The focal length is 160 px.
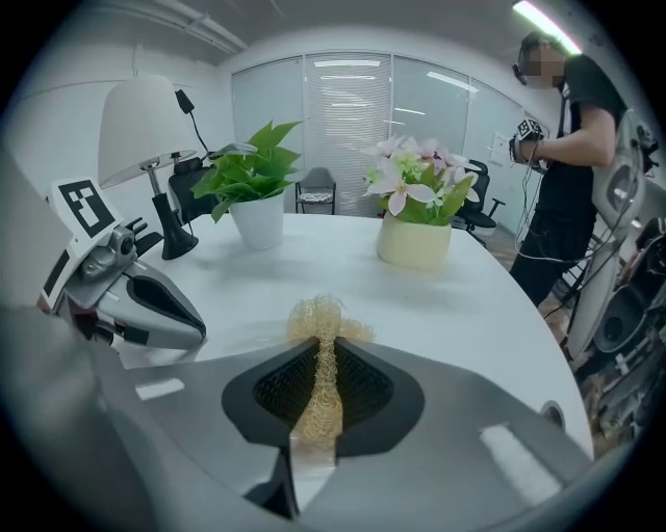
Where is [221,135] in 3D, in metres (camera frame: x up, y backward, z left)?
(1.727, -1.522, 1.510)

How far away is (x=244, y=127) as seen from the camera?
1629mm

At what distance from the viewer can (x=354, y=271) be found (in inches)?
9.17

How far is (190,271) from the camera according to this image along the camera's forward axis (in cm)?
22.3

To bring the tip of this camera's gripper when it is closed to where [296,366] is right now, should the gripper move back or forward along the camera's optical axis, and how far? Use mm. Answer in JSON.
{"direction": "back", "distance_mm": 33}

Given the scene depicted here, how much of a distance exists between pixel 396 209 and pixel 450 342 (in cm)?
16.0

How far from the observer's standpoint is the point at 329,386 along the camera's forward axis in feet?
0.301

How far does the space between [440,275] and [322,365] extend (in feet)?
0.752

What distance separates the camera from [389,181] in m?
0.164

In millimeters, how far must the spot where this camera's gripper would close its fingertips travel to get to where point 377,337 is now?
73

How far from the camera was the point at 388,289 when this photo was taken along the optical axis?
20.4 cm

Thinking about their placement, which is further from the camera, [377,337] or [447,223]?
[447,223]

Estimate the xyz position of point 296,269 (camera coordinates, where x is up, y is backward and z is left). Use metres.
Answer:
(-0.012, -0.236, 0.055)

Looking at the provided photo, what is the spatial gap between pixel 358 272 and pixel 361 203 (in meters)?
2.026

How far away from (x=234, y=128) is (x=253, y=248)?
8.754 ft

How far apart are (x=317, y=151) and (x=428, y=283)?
7.045 feet

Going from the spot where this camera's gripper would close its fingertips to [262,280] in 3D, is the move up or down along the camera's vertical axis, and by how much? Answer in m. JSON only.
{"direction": "up", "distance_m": 0.026}

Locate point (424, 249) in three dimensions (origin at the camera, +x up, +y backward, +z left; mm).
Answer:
(18, -216, -138)

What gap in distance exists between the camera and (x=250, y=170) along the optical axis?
0.220 metres

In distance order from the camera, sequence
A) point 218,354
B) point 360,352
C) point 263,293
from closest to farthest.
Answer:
point 360,352 < point 218,354 < point 263,293

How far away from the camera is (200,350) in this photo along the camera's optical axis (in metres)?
0.123

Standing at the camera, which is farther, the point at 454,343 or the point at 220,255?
the point at 220,255

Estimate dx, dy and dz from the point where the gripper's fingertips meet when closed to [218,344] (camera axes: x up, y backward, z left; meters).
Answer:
(-0.034, -0.026, 0.112)

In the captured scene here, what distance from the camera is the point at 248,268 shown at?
235mm

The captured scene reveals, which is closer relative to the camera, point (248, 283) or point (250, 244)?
point (248, 283)

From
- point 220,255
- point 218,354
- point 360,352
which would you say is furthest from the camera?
point 220,255

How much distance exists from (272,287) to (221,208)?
0.135 meters
